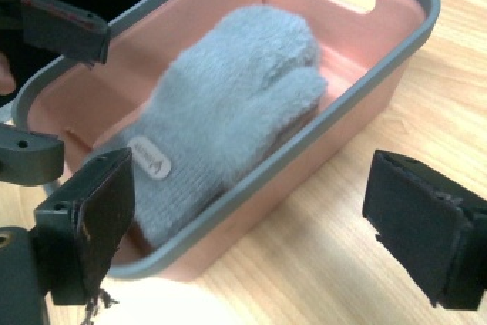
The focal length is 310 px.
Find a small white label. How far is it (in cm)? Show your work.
Pixel: (151, 158)
Edge pixels: (140, 166), (157, 148)
Size in the image = sqrt((157 - 140)^2 + (166 - 148)^2) = 25 px
Physical size ≈ 1.6 cm
Depth = focal length * physical size / size in the image = 310 * 1.6 / 25 = 19.8 cm
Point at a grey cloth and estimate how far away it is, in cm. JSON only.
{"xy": [241, 86], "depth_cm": 22.0}
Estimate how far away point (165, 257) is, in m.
0.147
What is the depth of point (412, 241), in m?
0.069
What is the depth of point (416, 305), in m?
0.188
